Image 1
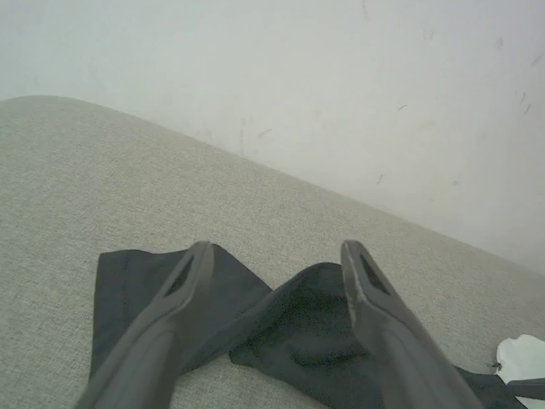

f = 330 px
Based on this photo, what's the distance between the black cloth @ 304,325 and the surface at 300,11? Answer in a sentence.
The surface at 300,11 lies at a distance from the black cloth @ 304,325 of about 44.2 cm.
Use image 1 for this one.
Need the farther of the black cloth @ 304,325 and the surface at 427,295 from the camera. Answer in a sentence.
From the camera's viewpoint, the farther of the black cloth @ 304,325 and the surface at 427,295 is the surface at 427,295.
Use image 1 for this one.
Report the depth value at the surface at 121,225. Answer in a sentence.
The distance between the lens and the surface at 121,225 is 26.6 cm.
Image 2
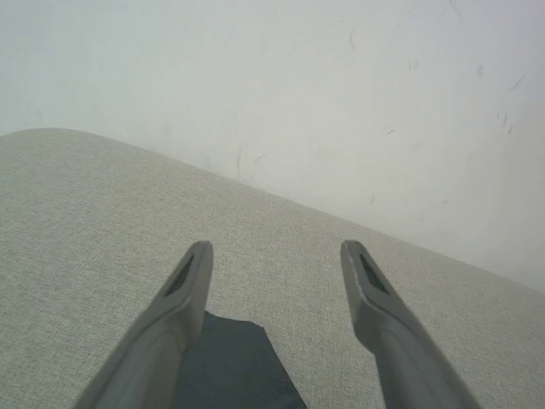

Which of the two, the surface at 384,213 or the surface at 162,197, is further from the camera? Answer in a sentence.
Checking the surface at 384,213 against the surface at 162,197, the farther from the camera turns out to be the surface at 384,213.
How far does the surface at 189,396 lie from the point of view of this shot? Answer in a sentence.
Seen from the camera, the surface at 189,396 lies at a depth of 20.2 cm.
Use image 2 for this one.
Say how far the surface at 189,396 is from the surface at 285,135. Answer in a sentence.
The estimated distance from the surface at 285,135 to the surface at 189,396 is 45.5 cm.
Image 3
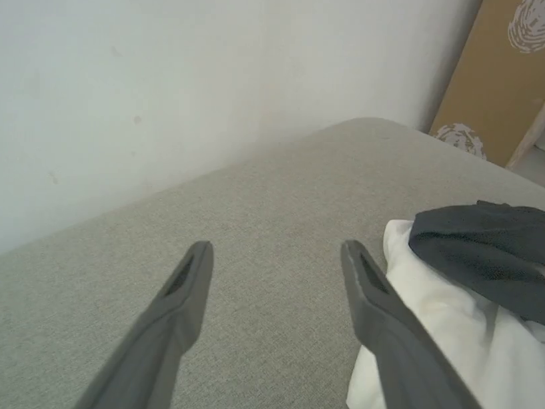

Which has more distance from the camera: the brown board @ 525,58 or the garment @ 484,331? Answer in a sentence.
Given the garment @ 484,331 and the brown board @ 525,58, the farther one from the lens is the brown board.
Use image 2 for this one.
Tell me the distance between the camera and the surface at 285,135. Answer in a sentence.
Measured from the camera, the surface at 285,135 is 58.1 cm away.
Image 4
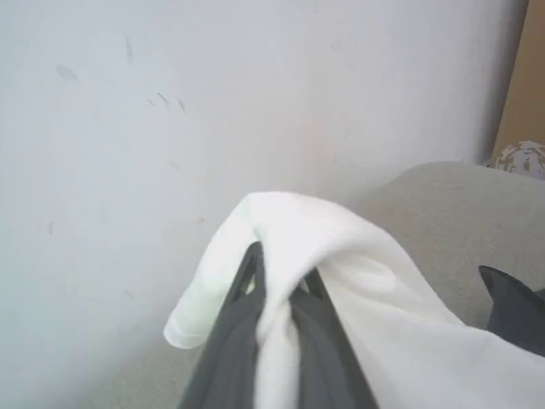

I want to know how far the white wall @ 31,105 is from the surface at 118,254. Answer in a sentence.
The estimated distance from the surface at 118,254 to the white wall @ 31,105 is 18.4 cm.
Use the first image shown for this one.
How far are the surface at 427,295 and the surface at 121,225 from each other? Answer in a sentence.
The real-world distance between the surface at 427,295 and the surface at 121,225 is approximately 28.0 cm.
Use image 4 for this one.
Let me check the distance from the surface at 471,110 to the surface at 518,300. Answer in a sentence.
The real-world distance between the surface at 471,110 and the surface at 518,300 is approximately 63.1 cm.
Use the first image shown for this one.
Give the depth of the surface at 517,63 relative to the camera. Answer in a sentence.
The camera is separated from the surface at 517,63 by 45.5 cm.
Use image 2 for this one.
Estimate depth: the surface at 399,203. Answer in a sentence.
By my estimate, the surface at 399,203 is 61.1 cm from the camera.
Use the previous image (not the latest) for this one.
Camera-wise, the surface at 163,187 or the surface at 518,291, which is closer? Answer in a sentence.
Of the two, the surface at 163,187 and the surface at 518,291, the one nearest the camera is the surface at 518,291.
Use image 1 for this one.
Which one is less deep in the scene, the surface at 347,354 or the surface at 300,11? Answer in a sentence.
Of the surface at 347,354 and the surface at 300,11, nearest the camera position is the surface at 347,354.
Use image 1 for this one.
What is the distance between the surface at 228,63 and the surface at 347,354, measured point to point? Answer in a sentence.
The straight-line distance between the surface at 228,63 and the surface at 347,354 is 47.1 cm.
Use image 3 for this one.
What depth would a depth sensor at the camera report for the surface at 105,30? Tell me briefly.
The surface at 105,30 is at a depth of 37.0 cm.
